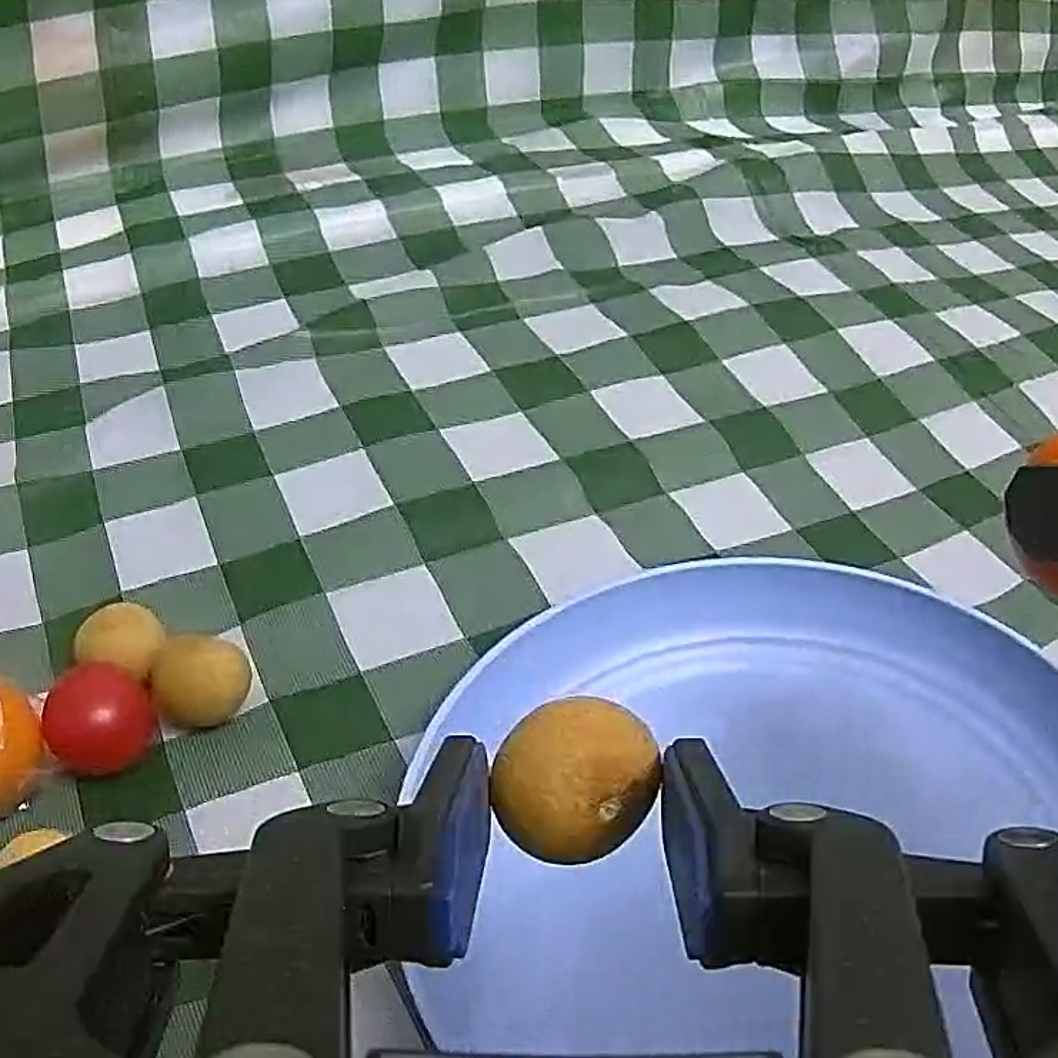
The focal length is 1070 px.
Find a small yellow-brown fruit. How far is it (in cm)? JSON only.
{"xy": [574, 774], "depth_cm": 14.6}
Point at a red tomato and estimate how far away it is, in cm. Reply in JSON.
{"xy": [97, 723], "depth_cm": 25.7}
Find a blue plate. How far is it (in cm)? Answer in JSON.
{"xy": [827, 684], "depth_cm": 29.9}
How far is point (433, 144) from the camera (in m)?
0.557
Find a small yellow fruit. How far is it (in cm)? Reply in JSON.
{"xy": [200, 677], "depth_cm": 27.2}
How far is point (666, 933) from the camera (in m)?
0.238
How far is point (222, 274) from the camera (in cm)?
44.6
